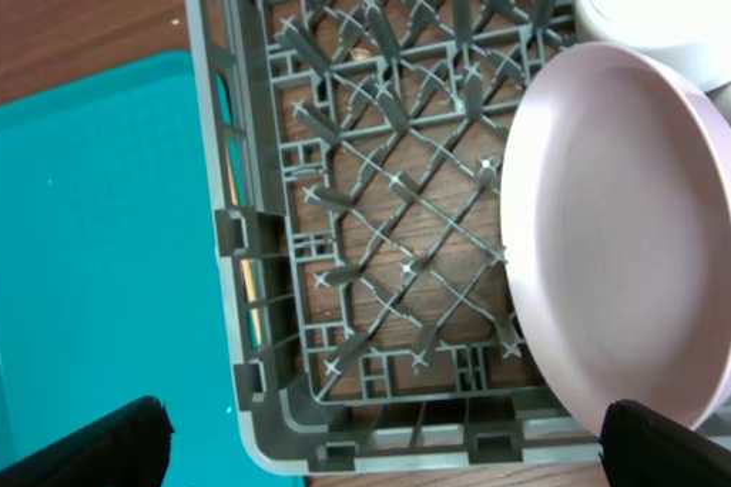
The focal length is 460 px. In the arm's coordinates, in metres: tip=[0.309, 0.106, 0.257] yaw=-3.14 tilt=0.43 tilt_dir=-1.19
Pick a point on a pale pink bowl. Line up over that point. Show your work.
Pale pink bowl: pixel (631, 215)
Where the gripper would land: (443, 291)
Gap right in the picture ≈ 0.092 m
Gap up in the picture ≈ 0.051 m
Picture right, in the arm's axes = (cos(yaw), sin(yaw)) = (cos(-3.14), sin(-3.14)) = (-1.000, -0.002)
Picture up, in the arm's axes = (-sin(yaw), cos(yaw)) = (0.002, -1.000)
Move = gap right × picture right + gap up × picture up = 0.092 × (-1.000, -0.002) + 0.051 × (0.002, -1.000) = (-0.092, -0.051) m
New position = tip + move = (0.309, 0.106) + (-0.092, -0.051) = (0.217, 0.055) m
Distance to move = √((-0.092)² + (-0.051)²) = 0.105 m
Already lined up (within 0.02 m)? 0.105 ≥ 0.02, so no
